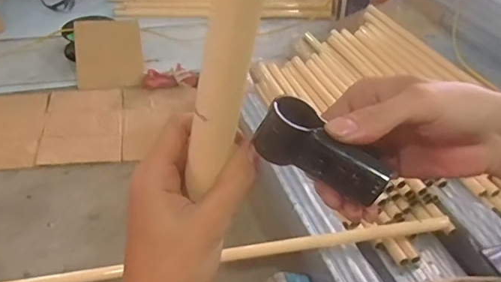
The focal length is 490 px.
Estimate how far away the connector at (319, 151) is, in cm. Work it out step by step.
Opposite edges: (263, 119), (386, 188)
Physical size ≈ 8.8 cm
Size in pixels = √((386 - 263)² + (188 - 119)²) = 141 px
Depth = focal length × physical size / size in pixels = 490 × 8.8 / 141 = 30.6 cm
